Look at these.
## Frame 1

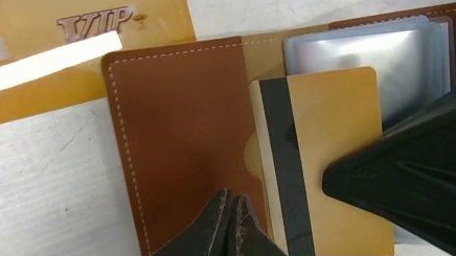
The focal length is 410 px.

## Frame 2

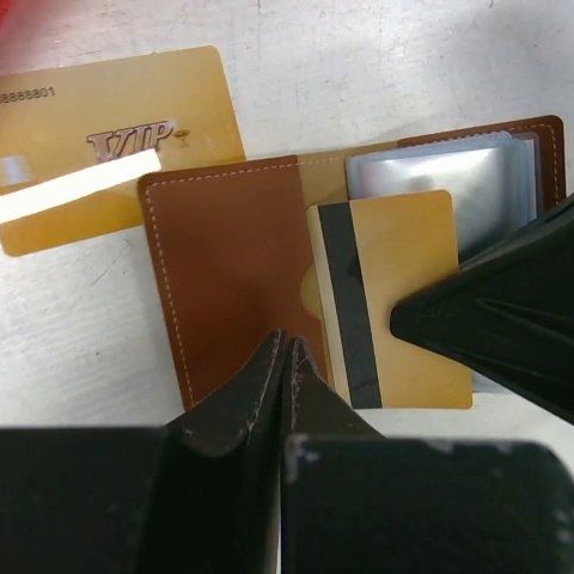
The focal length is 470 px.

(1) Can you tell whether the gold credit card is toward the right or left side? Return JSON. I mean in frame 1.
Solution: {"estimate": "left"}
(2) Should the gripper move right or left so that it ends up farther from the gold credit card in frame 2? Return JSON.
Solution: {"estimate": "right"}
